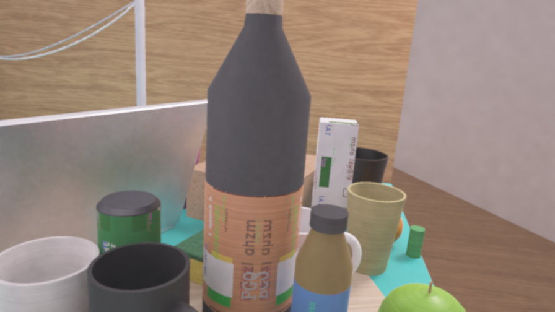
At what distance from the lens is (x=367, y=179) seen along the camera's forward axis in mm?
630

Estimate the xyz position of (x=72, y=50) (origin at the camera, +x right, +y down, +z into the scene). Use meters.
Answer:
(-0.499, -0.257, 0.992)

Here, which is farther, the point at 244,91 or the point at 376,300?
the point at 376,300

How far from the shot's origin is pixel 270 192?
12.85 inches

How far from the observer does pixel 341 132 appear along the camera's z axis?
1.794ft

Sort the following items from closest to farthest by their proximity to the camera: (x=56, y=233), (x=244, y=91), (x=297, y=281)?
(x=244, y=91) < (x=297, y=281) < (x=56, y=233)

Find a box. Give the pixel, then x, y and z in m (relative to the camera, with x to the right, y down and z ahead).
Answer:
(334, 161), at (0.078, 0.007, 0.558)

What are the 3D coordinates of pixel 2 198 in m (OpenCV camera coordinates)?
(-0.239, 0.037, 0.354)

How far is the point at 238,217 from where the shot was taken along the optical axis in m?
0.330

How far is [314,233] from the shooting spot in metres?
0.320

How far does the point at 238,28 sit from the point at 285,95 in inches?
26.27

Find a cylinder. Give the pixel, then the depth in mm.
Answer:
(415, 241), 562 mm

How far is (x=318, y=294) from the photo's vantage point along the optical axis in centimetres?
31.6

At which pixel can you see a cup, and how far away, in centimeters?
(374, 223), 49.0 centimeters

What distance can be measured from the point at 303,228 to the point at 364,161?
17.6 cm

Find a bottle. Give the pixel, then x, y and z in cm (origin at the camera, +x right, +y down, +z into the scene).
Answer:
(323,264), at (3.5, 8.3, 31.3)

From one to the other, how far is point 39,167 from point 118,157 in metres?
0.086

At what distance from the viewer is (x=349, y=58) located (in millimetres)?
908

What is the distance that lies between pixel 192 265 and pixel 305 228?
0.455ft

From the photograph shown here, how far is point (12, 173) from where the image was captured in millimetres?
350

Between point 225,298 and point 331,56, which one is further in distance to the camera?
point 331,56
